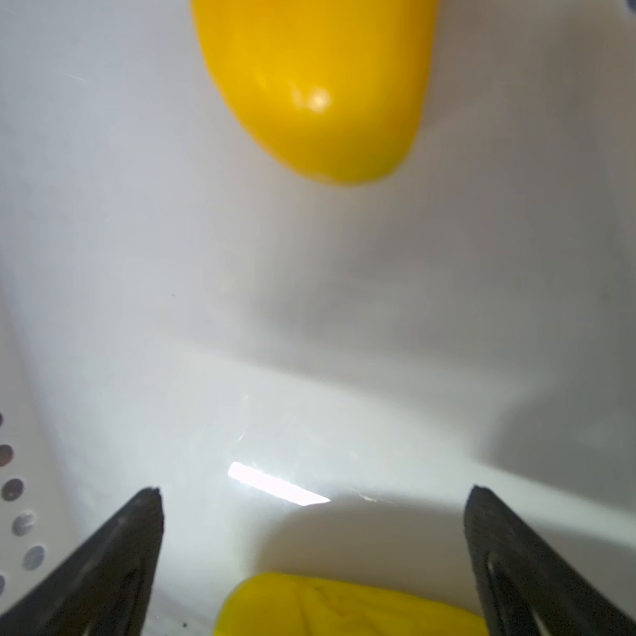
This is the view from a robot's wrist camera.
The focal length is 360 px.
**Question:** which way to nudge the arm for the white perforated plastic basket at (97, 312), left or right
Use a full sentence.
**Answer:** Horizontally, the white perforated plastic basket at (97, 312) is offset from the gripper to the left.

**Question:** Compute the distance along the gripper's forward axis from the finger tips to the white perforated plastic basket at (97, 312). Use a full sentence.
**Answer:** The axial distance from the jaws to the white perforated plastic basket at (97, 312) is 6.5cm.

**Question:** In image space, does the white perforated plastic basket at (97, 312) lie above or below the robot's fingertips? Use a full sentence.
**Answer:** The white perforated plastic basket at (97, 312) appears above the robot's fingertips in the photo.

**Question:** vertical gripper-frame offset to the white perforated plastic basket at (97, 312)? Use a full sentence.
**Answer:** Viewed through the wrist-mounted camera, the white perforated plastic basket at (97, 312) is displaced vertically from the gripper's boresight by 2.3cm up.

